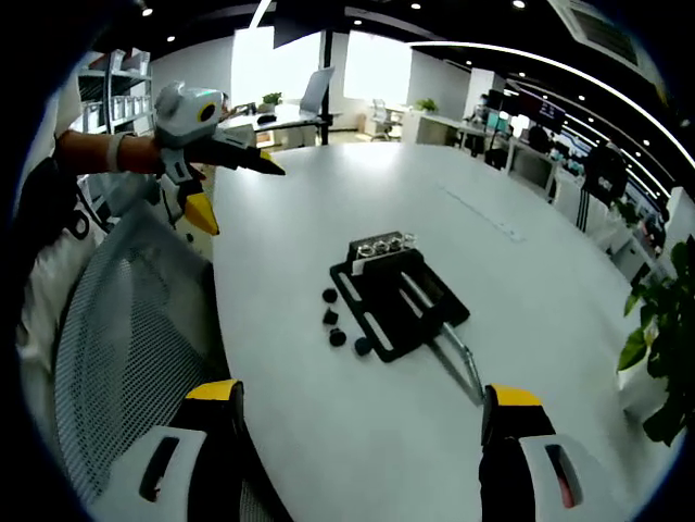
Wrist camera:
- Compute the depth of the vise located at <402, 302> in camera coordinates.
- 273 millimetres
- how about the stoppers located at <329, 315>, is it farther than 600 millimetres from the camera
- no
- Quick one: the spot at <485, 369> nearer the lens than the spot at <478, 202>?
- yes
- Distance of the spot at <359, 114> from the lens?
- 3899 millimetres
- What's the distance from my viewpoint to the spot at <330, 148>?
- 751 millimetres
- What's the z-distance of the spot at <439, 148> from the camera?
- 945 millimetres
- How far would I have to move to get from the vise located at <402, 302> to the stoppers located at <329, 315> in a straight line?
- 88 millimetres
